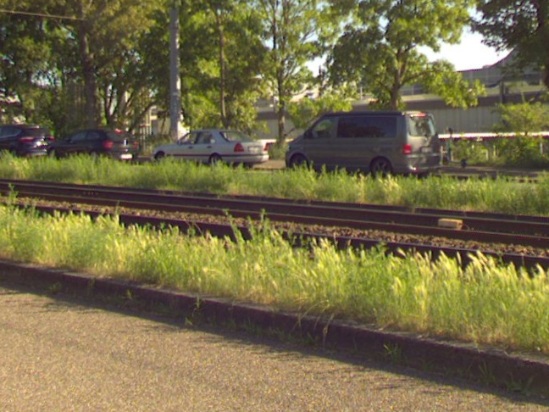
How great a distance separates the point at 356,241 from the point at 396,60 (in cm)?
2765

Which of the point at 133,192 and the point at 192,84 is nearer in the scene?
the point at 133,192

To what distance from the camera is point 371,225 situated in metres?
13.3

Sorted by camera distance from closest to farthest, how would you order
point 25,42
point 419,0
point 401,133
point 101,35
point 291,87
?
point 401,133, point 419,0, point 291,87, point 101,35, point 25,42

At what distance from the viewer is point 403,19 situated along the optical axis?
110ft

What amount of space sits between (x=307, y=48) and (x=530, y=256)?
31.1 m

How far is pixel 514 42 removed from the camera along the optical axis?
26.1m

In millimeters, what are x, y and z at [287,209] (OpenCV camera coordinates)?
(230, 59, 14792)

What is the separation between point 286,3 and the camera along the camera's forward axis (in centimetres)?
3894

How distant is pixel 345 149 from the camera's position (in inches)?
942

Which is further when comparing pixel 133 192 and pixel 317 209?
pixel 133 192

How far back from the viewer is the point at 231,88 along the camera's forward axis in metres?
42.1

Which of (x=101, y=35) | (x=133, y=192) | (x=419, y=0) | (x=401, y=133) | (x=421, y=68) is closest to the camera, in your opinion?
(x=133, y=192)

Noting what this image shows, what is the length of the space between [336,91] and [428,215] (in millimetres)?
21477

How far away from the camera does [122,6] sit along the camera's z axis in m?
40.9

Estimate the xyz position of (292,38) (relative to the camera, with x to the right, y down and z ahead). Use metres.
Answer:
(0.92, -7.98, 40.89)

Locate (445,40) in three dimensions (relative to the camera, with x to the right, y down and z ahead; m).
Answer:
(6.36, -5.99, 31.05)

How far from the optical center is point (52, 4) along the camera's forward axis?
41.5 metres

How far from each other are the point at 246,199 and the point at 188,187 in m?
2.14

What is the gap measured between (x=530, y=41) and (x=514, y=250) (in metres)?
17.2

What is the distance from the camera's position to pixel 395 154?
75.5ft

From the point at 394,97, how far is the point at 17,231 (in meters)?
28.2

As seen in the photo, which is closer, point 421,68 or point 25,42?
point 421,68
